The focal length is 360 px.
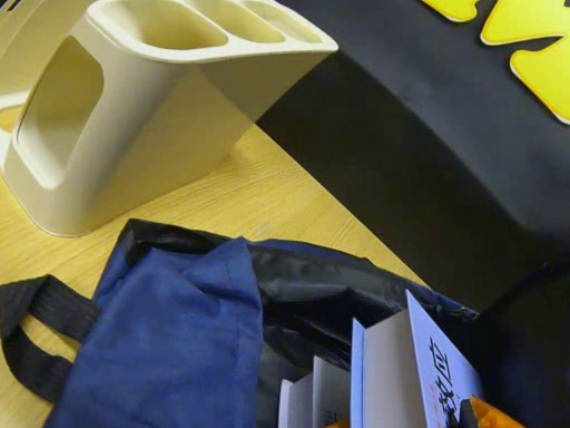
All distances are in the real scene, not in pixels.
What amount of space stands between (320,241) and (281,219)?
2.38 inches

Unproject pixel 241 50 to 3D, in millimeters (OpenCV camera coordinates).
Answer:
(-39, -120, 209)

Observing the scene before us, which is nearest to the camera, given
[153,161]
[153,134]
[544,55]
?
[153,134]

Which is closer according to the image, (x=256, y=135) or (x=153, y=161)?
(x=153, y=161)

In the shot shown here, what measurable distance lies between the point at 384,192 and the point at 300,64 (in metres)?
0.267

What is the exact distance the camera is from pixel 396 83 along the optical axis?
441mm

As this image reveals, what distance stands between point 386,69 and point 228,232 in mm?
321

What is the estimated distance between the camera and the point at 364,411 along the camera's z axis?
0.116 m

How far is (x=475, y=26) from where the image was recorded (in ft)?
1.273

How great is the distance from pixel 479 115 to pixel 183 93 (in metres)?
0.386

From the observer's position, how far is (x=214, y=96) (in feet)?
0.787

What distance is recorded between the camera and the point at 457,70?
412mm

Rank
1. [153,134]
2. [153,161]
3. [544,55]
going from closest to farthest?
[153,134]
[153,161]
[544,55]

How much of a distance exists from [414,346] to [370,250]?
0.362 metres

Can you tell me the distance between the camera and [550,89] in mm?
359

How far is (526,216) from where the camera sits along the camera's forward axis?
394mm

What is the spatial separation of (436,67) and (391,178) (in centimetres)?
19.5

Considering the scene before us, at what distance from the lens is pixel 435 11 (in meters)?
0.406

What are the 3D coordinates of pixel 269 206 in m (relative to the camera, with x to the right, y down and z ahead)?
(-0.019, -0.010, 0.424)

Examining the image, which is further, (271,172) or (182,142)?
(271,172)

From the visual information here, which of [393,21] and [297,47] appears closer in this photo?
[297,47]

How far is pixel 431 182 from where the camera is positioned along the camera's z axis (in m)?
0.451

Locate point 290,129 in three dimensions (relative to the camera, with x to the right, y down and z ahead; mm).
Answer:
(0, -142, 519)
